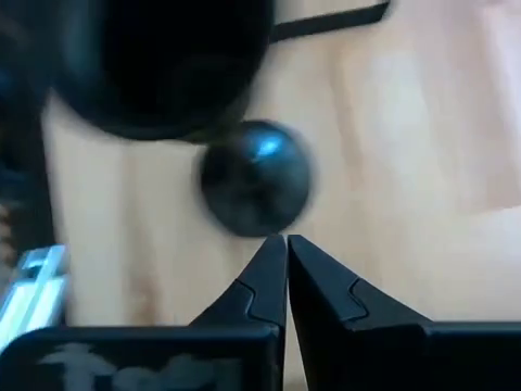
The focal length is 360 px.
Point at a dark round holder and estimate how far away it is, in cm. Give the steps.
Location: (255, 192)
Endpoints: (211, 215), (304, 144)
Apparent size = √((304 − 211)² + (215 − 144)²) = 117 px
Actual size ≈ 6.7 cm
Distance from the camera = focal length × actual size / apparent size = 360 × 6.7 / 117 = 20.6 cm
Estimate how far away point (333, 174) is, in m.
0.205
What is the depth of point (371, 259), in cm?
19.9
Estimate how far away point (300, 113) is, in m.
0.209
